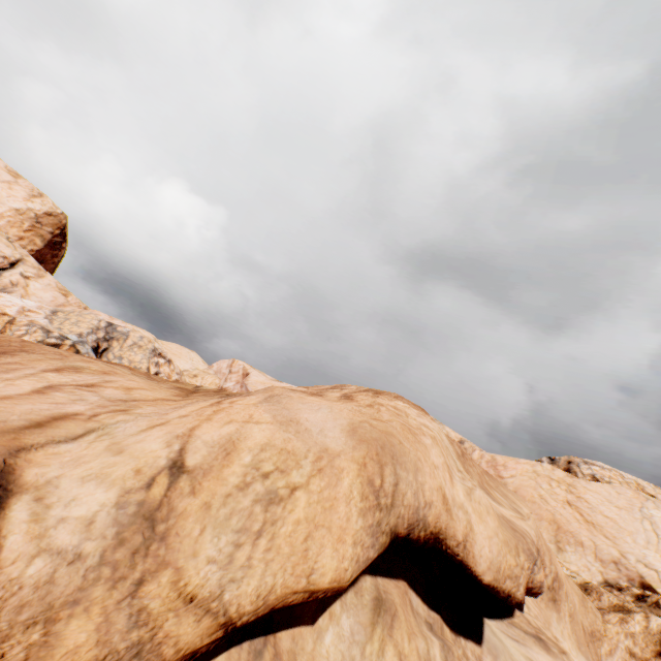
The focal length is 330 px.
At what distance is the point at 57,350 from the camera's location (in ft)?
21.4

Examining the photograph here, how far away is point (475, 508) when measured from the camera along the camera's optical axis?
5.98m

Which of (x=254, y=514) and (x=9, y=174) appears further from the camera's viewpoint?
(x=9, y=174)

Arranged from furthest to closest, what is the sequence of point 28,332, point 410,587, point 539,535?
point 28,332
point 539,535
point 410,587

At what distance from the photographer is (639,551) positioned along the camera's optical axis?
64.5ft

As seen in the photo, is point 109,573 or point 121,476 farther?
point 121,476

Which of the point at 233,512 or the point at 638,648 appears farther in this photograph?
the point at 638,648

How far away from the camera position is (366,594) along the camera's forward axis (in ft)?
15.6

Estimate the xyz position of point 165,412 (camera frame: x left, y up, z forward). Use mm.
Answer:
(2660, -1326, 5336)

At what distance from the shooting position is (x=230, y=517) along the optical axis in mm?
3508

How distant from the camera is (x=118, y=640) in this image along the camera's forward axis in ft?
8.89

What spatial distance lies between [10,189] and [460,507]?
74.1 meters

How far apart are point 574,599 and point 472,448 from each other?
22.9 m

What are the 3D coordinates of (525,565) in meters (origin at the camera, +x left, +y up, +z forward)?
(-3.58, -4.32, 6.07)

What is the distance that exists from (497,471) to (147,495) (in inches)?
1252

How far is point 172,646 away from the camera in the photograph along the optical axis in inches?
113

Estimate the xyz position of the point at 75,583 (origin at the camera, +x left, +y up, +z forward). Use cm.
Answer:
(212, -210, 275)

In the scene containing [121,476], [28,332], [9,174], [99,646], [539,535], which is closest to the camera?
[99,646]

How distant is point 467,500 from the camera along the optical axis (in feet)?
19.6

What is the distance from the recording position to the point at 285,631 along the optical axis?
3863mm

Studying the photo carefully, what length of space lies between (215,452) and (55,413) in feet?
6.98

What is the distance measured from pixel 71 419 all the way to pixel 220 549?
2657 millimetres

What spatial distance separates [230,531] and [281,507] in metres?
0.59
